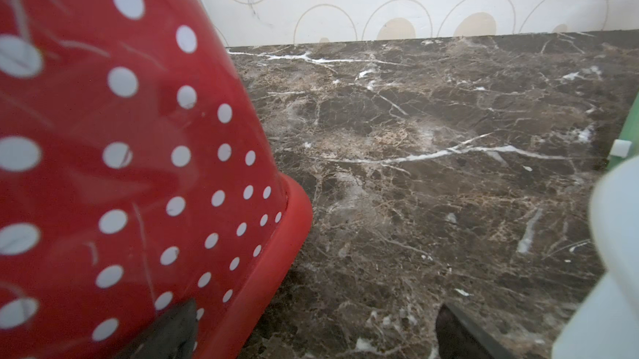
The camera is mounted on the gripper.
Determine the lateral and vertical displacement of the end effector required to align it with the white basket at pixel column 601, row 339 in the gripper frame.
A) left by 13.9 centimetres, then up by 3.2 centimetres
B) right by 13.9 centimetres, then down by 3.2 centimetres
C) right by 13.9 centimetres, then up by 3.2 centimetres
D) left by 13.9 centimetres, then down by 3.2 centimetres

B

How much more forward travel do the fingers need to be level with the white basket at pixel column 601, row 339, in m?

0.010 metres.

